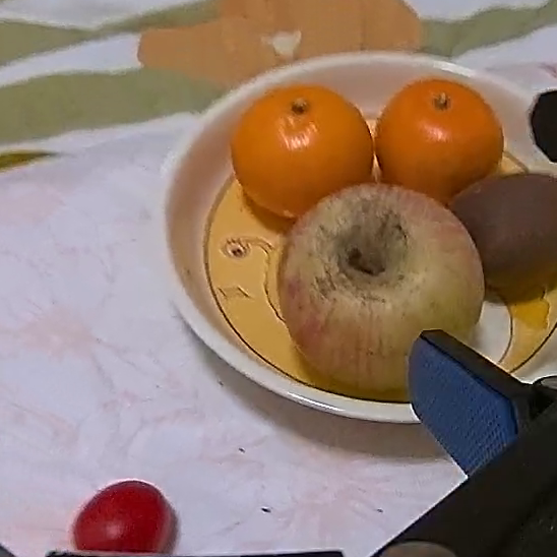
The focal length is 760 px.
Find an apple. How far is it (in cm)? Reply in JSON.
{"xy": [371, 281], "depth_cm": 24.3}
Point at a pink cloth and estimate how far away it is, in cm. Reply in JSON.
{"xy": [46, 281], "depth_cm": 33.3}
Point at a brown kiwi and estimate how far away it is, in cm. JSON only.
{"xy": [523, 225], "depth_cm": 27.9}
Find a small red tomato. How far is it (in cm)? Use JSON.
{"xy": [124, 519], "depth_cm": 22.9}
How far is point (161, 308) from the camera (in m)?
0.317
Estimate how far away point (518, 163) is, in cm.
34.1
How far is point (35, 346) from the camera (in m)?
0.309
